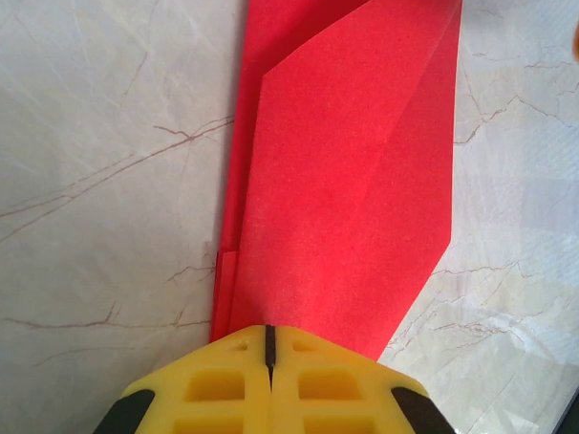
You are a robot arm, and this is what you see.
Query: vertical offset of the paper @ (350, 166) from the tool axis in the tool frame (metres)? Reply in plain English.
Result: The up/down move of the end effector in its own frame that lines it up with the paper @ (350, 166) is 0.036 m up.
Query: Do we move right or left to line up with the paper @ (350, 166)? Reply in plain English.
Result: With respect to the fingers, the paper @ (350, 166) is located on the right.
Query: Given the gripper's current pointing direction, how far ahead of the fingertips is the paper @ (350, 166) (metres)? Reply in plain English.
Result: For the fingertips to be even with the paper @ (350, 166), the arm must advance 0.031 m.
